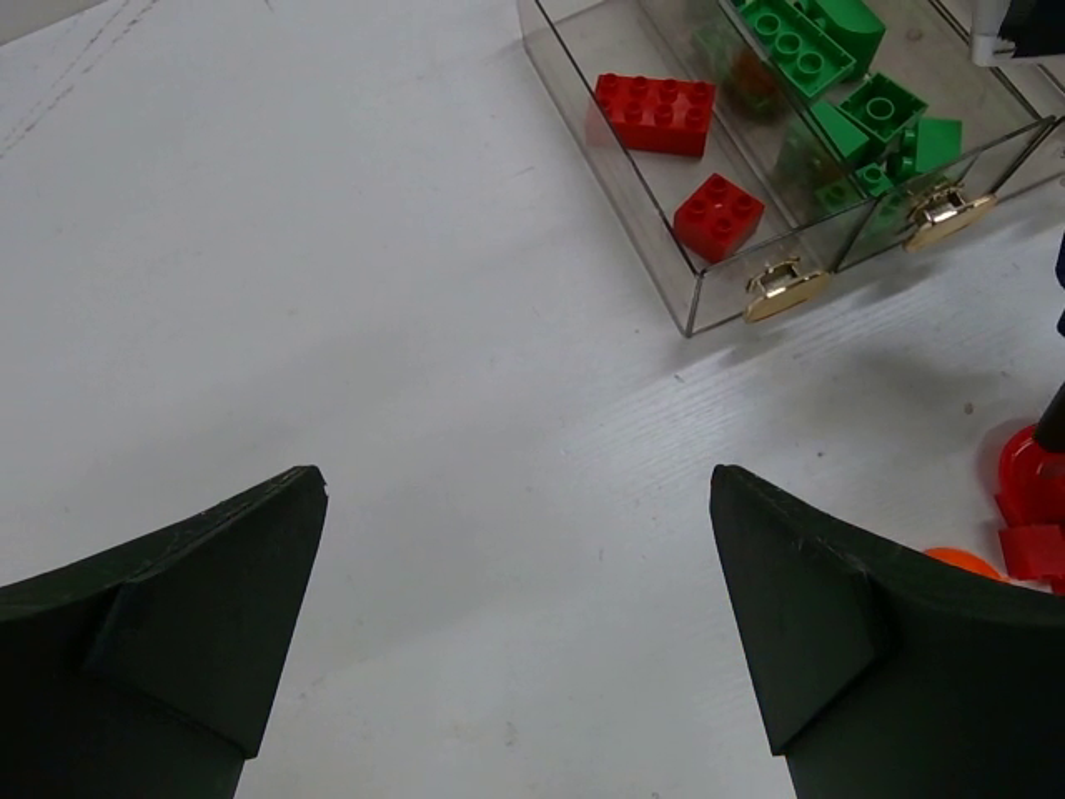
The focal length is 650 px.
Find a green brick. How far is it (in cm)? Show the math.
Position in the image: (882, 107)
Edge pixels: (861, 129), (902, 88)
Size in pixels = √((902 - 861)² + (129 - 88)²) = 58 px
True size ≈ 3.0 cm
Distance = focal length · true size / size in pixels = 650 · 3.0 / 58 = 33.6 cm
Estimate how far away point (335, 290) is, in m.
0.356
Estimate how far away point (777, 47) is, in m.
0.335
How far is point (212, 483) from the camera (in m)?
0.329
